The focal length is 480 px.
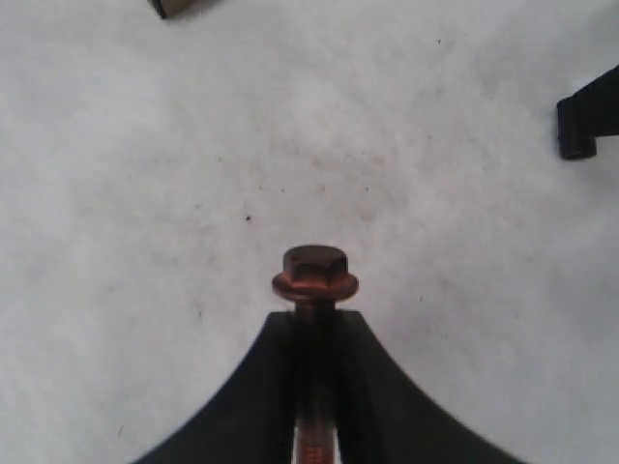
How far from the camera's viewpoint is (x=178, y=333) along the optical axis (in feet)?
0.769

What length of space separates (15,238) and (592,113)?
1.011 feet

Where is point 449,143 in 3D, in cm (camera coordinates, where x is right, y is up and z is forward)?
(7.8, 3.8, 26.8)

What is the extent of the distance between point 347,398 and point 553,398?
211 millimetres

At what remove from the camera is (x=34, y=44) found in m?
0.248

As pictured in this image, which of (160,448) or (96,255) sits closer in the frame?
(160,448)

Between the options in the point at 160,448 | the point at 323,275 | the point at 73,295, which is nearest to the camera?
the point at 160,448

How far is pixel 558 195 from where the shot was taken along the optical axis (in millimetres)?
270

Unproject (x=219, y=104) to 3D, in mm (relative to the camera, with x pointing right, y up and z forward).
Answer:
(-49, 57, 255)

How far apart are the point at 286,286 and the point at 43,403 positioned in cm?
18.3

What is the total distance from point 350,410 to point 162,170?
0.189 meters

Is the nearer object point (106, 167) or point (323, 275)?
point (323, 275)

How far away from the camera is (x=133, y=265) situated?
0.237 meters

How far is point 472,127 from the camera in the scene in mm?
271

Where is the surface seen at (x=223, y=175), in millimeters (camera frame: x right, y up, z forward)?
(-45, 19, 249)

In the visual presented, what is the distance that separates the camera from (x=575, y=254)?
265 mm

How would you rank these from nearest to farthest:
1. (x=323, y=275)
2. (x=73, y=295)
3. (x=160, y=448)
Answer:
(x=160, y=448)
(x=323, y=275)
(x=73, y=295)

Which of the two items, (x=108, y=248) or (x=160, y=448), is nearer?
(x=160, y=448)

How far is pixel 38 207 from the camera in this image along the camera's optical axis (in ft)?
0.772

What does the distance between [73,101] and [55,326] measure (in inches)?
4.42

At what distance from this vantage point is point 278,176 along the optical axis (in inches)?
9.96

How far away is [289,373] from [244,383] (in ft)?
0.036

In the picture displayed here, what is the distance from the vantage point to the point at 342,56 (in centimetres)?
26.9
